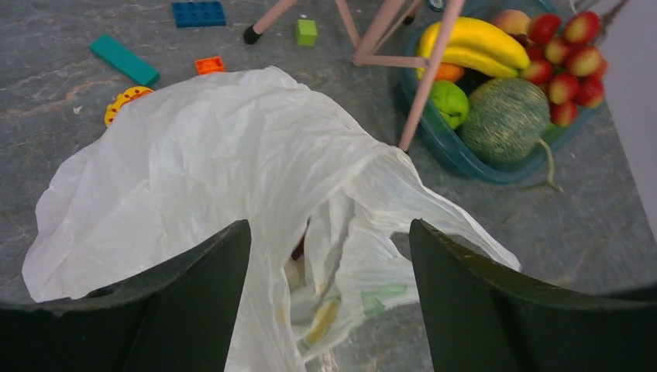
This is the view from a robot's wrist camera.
The distance from the red-yellow fruit at pixel (564, 84) to the teal bin at pixel (455, 156) is 7 inches.
The image puts the red-yellow fruit at pixel (564, 84) at a depth of 17 inches.
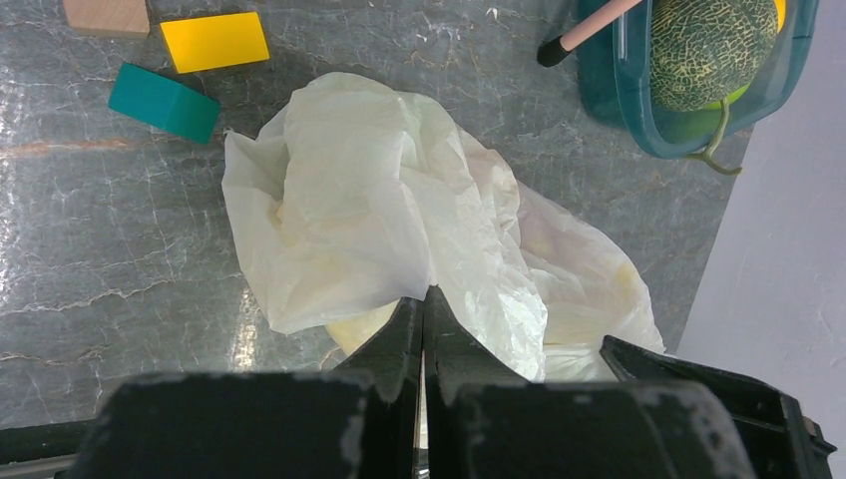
The distance from the teal block at pixel (151, 99) to the small yellow block at pixel (212, 42) is 2 inches.
The image puts the small yellow block at pixel (212, 42) at a depth of 9 inches.
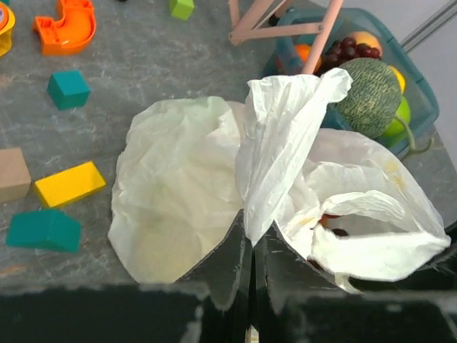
The distance from the small yellow block at pixel (68, 186) to the bag at pixel (217, 153) is 5 inches.
The image puts the plain wooden cube at pixel (2, 179) at a depth of 11 inches.
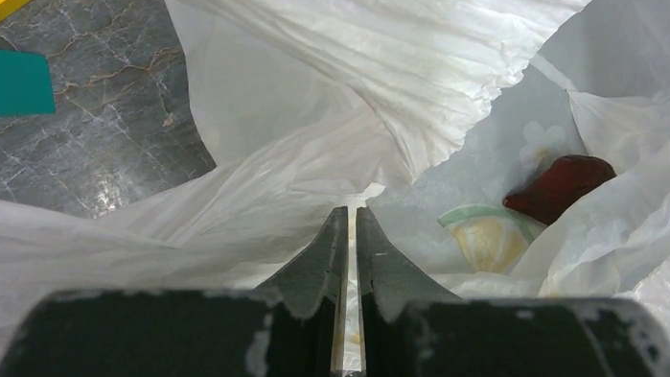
The image puts the dark red fruit at pixel (578, 174) at a depth of 10 inches.
